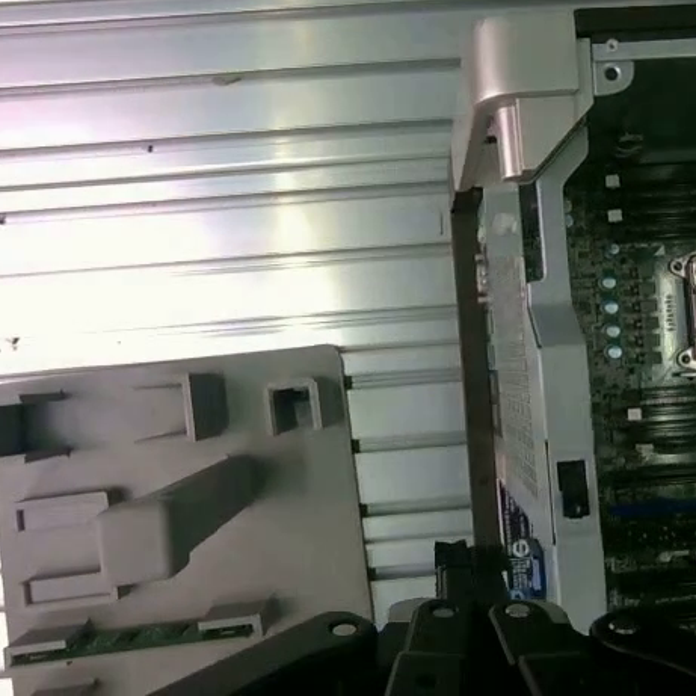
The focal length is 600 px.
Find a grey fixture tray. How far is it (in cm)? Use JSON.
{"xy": [316, 471], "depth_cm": 36.2}
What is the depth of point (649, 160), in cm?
36.1
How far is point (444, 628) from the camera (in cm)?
10.7
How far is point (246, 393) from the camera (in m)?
0.36
